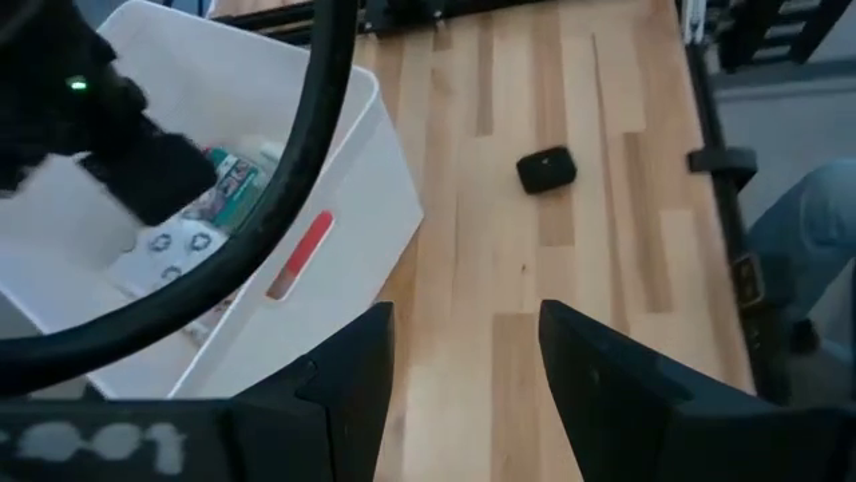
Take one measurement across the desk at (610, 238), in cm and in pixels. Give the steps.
Actual size ≈ 33.5 cm
Opposite edges: (408, 249), (721, 233)
Size in the image = sqrt((721 - 408)^2 + (249 - 233)^2) = 313 px
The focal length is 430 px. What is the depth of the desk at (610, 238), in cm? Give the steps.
Distance = focal length * actual size / size in the image = 430 * 33.5 / 313 = 46.0 cm
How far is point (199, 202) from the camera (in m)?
0.553
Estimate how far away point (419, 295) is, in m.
0.494
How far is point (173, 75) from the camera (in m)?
0.535
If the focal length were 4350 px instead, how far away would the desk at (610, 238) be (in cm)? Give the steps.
Distance = focal length * actual size / size in the image = 4350 * 33.5 / 313 = 465.6 cm
